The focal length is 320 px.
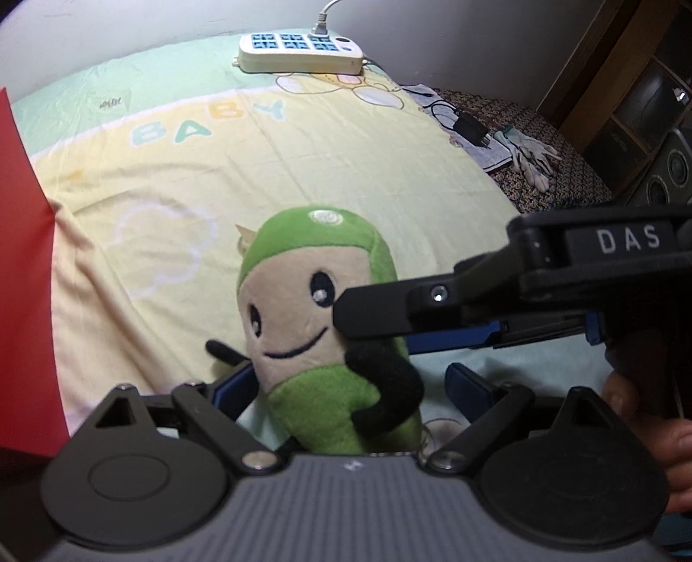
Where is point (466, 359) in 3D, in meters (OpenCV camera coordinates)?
(0.077, 0.050, 0.214)

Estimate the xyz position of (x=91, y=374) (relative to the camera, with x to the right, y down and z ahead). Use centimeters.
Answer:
(-16.2, 5.3, 14.1)

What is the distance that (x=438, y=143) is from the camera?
1.123 feet

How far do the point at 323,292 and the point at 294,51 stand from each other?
38.3 centimetres

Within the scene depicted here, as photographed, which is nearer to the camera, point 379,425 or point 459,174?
point 379,425

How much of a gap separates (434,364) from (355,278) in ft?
0.38

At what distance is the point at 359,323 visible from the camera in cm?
10.9

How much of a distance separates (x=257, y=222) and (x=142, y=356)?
125mm

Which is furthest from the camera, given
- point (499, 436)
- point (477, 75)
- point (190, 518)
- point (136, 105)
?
point (477, 75)

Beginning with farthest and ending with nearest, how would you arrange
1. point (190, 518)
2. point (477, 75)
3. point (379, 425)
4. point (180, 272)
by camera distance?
point (477, 75)
point (180, 272)
point (379, 425)
point (190, 518)

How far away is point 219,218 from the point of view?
219 mm

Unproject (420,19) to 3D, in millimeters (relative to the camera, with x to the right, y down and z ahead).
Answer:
(141, -598, 524)

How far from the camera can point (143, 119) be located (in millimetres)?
257

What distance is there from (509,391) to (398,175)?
0.24 meters

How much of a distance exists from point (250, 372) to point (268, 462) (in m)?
0.08

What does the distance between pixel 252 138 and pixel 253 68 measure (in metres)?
0.16

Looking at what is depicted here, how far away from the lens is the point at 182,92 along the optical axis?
0.956ft

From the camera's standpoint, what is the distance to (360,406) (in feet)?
0.37

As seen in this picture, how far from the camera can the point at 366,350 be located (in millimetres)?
109

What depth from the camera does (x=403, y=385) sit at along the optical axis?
0.344 feet

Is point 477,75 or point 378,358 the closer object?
point 378,358

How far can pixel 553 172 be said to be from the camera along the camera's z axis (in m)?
0.67

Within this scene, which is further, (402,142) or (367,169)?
(402,142)
